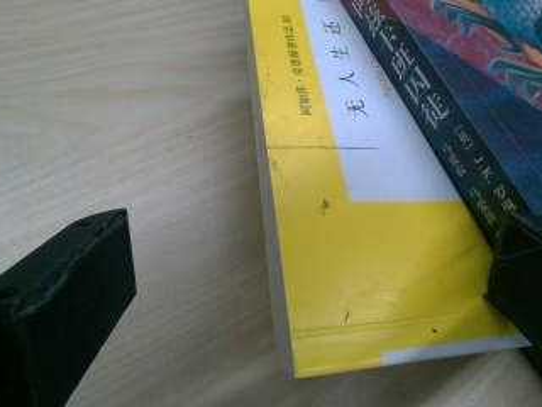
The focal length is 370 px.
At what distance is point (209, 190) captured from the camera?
0.15 m

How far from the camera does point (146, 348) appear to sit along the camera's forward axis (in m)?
0.12

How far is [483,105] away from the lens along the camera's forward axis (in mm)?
112

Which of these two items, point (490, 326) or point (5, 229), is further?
point (5, 229)

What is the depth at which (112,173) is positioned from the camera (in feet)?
0.47

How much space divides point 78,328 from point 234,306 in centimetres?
6.5

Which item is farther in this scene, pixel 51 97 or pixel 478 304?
pixel 51 97

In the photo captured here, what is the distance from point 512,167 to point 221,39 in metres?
0.15

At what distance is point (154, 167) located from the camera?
0.494 ft

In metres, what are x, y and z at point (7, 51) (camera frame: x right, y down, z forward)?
(-0.115, -0.066, 0.161)

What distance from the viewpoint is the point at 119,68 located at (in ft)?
0.56

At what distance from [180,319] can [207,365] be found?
1.7 cm

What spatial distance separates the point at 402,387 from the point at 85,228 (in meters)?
0.12

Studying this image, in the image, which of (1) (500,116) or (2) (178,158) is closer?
(1) (500,116)

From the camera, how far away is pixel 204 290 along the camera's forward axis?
0.13 m

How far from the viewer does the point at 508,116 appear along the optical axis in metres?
0.11

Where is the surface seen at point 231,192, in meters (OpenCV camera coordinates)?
(-0.016, -0.005, 0.153)

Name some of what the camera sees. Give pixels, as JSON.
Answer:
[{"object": "yellow book", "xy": [359, 236]}]
